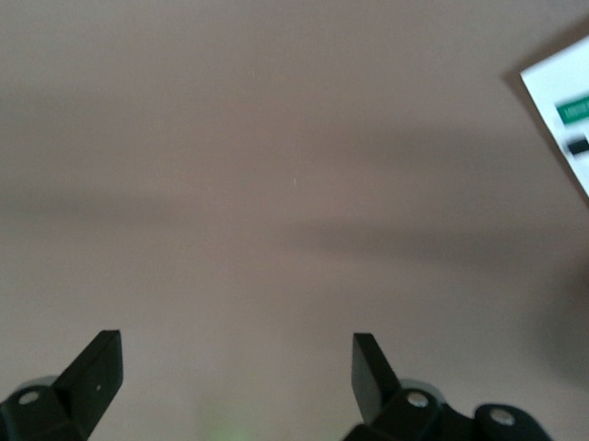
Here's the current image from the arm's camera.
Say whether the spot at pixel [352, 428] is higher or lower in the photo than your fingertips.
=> lower
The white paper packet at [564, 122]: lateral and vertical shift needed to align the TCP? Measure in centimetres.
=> 26.4 to the right, then 10.5 up
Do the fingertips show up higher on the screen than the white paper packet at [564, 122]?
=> no
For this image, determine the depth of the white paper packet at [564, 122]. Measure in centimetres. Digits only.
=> 32.9
